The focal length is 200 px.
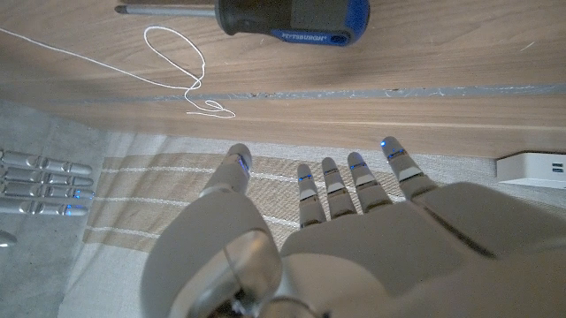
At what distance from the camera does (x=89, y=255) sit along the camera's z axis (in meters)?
0.721

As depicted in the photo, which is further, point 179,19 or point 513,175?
point 513,175

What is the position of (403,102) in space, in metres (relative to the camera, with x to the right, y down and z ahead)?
(0.161, -0.082, 0.263)

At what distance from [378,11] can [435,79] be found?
11.1cm

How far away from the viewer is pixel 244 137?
1.812 ft

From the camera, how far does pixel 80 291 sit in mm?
702

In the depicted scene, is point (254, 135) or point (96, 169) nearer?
point (254, 135)

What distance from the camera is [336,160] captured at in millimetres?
509

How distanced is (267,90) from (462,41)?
0.709ft

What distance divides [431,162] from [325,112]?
0.973 ft

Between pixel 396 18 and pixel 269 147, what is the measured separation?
0.443 meters

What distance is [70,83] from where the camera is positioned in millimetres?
392

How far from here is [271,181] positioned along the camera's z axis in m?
0.552

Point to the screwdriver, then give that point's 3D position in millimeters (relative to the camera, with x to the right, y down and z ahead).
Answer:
(292, 17), at (6, -104, 146)

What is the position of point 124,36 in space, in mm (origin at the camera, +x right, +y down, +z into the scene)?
(-187, -142, 229)

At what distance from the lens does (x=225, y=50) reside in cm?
22.5

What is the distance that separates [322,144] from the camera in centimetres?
49.8

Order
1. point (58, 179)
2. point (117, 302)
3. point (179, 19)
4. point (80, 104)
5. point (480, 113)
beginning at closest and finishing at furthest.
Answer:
point (179, 19), point (480, 113), point (58, 179), point (80, 104), point (117, 302)
